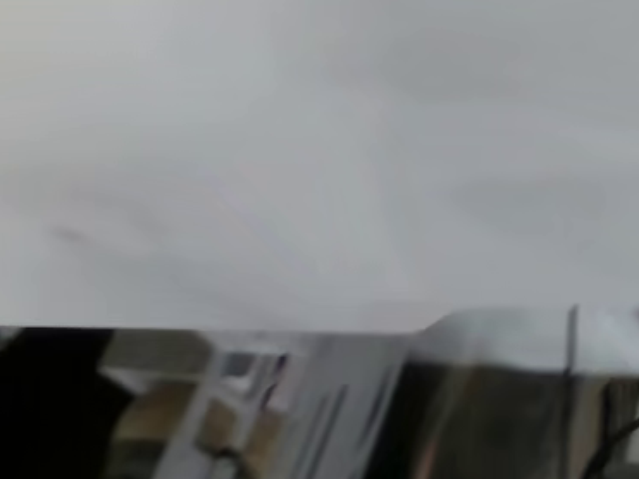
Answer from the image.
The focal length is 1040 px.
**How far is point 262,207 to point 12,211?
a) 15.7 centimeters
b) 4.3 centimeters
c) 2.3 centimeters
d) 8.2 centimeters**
a) 15.7 centimeters

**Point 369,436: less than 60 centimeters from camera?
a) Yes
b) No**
b) No

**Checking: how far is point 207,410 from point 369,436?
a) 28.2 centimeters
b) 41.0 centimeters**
b) 41.0 centimeters

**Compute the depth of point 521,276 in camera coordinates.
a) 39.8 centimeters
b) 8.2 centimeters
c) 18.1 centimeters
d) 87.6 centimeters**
a) 39.8 centimeters

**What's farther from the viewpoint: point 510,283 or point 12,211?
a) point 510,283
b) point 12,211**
b) point 12,211

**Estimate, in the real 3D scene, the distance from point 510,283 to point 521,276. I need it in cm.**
0.9 centimeters.

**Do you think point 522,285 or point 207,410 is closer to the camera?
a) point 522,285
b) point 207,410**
a) point 522,285

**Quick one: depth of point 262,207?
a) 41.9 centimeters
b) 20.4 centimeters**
a) 41.9 centimeters

